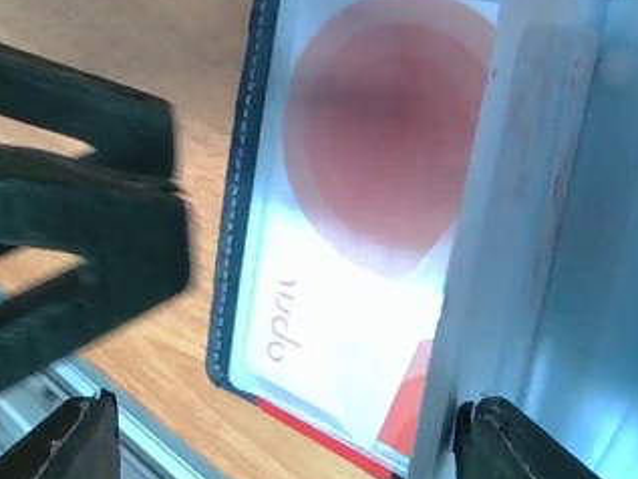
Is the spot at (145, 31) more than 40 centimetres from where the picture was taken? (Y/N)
N
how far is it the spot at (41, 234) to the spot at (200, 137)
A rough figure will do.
Close to 10 centimetres.
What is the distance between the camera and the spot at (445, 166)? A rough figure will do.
Maybe 14 centimetres.
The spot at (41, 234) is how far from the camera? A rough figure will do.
It's 10 centimetres away.
